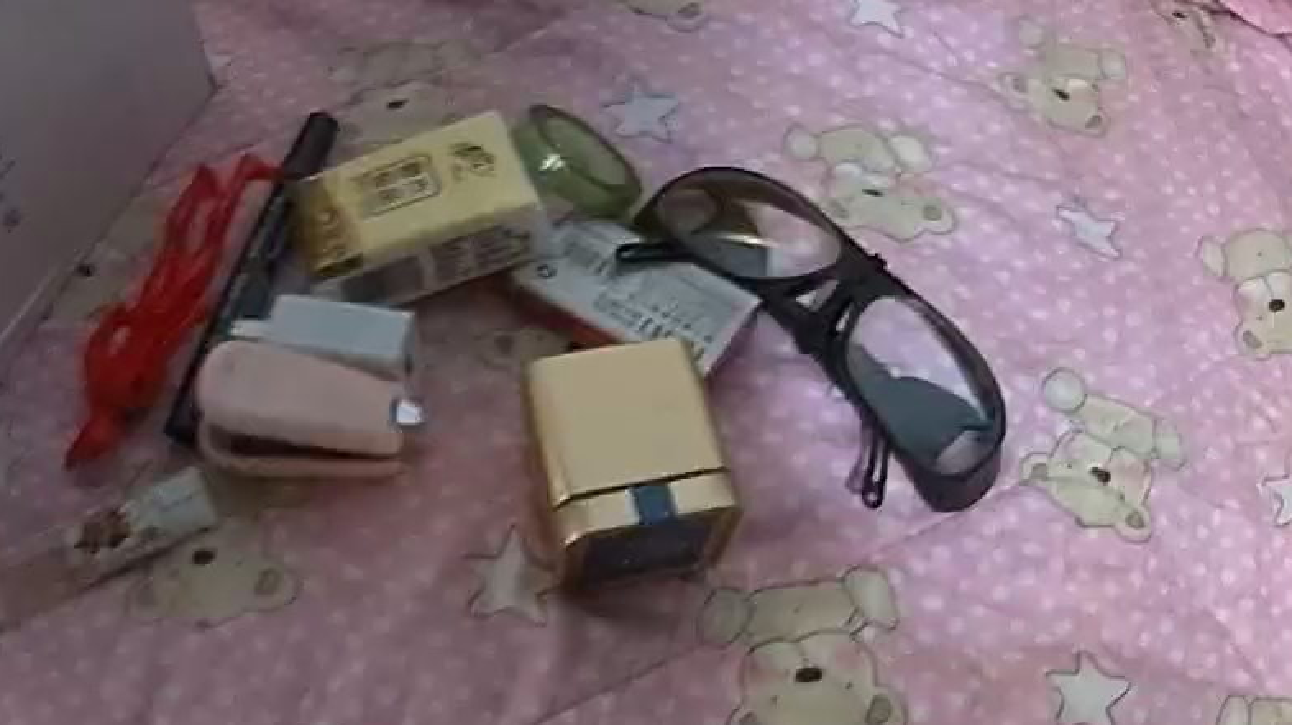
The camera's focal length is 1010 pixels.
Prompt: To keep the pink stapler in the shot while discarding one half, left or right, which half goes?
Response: right

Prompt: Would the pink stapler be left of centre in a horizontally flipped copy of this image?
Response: no

